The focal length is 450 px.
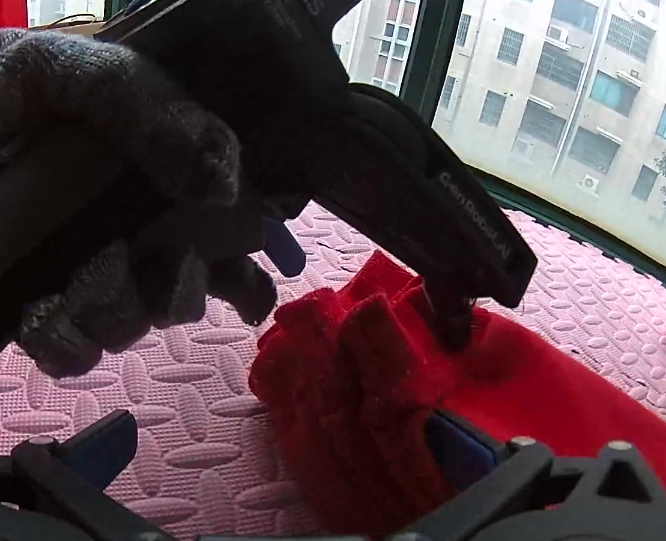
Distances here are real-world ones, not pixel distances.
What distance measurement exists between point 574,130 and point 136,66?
62.7 centimetres

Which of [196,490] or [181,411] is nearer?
[196,490]

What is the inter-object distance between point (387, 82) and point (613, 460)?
646 millimetres

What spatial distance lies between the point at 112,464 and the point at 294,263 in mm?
174

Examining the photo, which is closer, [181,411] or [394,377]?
[394,377]

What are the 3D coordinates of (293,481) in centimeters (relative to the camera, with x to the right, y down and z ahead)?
(-1.6, 9.6, 18.6)

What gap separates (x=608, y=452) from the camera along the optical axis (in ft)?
0.255

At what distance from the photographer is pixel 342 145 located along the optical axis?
0.127 meters

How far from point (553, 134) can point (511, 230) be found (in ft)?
1.767

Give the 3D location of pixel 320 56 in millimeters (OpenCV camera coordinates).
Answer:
(-2, -57, 108)

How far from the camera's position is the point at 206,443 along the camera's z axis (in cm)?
19.2

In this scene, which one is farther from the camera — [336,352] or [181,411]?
[181,411]

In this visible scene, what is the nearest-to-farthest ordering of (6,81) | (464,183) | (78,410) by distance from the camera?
1. (6,81)
2. (464,183)
3. (78,410)

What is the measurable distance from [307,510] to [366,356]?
0.080 m

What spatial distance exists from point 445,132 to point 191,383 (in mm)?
546

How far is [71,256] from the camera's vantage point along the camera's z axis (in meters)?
0.093

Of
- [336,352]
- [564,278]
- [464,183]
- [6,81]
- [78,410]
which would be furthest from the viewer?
[564,278]

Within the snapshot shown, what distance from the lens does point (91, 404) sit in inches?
7.48

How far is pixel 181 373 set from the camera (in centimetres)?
22.3

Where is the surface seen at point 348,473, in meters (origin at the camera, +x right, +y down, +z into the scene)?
(0.007, 0.075, 0.154)

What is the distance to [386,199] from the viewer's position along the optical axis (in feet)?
0.451

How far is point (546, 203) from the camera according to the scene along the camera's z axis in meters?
0.604

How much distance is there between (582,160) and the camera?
0.562m
